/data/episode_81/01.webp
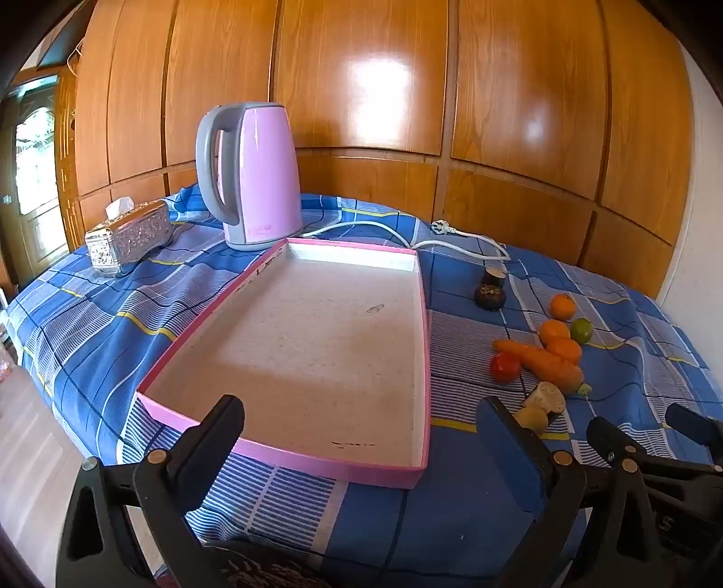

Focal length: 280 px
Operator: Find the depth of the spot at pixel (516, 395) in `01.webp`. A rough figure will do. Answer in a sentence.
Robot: The estimated depth of the spot at pixel (516, 395) in `01.webp` from the camera is 8 inches.
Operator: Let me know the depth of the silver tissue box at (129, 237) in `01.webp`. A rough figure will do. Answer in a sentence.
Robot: The depth of the silver tissue box at (129, 237) in `01.webp` is 14 inches.
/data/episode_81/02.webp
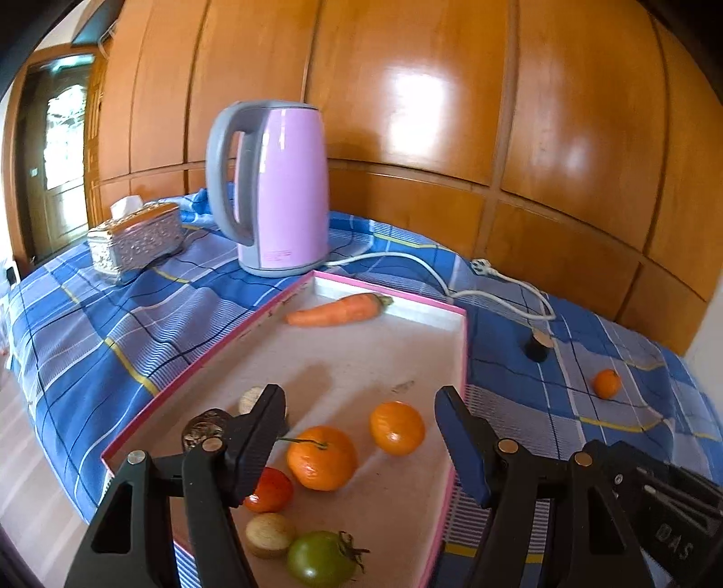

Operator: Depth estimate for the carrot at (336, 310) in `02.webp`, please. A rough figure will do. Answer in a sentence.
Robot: The picture puts the carrot at (336, 310) in `02.webp` at a depth of 11 inches.
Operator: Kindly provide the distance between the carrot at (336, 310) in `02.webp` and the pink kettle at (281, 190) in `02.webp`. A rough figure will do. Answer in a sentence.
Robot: The distance separating the carrot at (336, 310) in `02.webp` and the pink kettle at (281, 190) in `02.webp` is roughly 7 inches.
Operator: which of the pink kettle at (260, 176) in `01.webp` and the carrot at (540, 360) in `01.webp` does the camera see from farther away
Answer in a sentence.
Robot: For the pink kettle at (260, 176) in `01.webp` versus the carrot at (540, 360) in `01.webp`, the deeper object is the pink kettle.
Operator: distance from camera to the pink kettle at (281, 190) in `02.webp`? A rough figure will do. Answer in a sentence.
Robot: Along the camera's viewing axis, the pink kettle at (281, 190) in `02.webp` is 12 inches out.
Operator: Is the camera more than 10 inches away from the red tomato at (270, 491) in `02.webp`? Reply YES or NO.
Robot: NO
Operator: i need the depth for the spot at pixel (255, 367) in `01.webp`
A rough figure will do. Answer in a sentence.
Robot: Judging by eye, the spot at pixel (255, 367) in `01.webp` is 8 inches from the camera.
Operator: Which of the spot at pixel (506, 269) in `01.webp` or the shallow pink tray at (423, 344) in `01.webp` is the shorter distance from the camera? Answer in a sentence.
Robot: Of the spot at pixel (506, 269) in `01.webp` and the shallow pink tray at (423, 344) in `01.webp`, the one in front from the camera's view is the shallow pink tray at (423, 344) in `01.webp`.
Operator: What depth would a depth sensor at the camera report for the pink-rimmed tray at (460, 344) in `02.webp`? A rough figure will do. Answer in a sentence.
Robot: From where the picture was taken, the pink-rimmed tray at (460, 344) in `02.webp` is about 11 inches away.
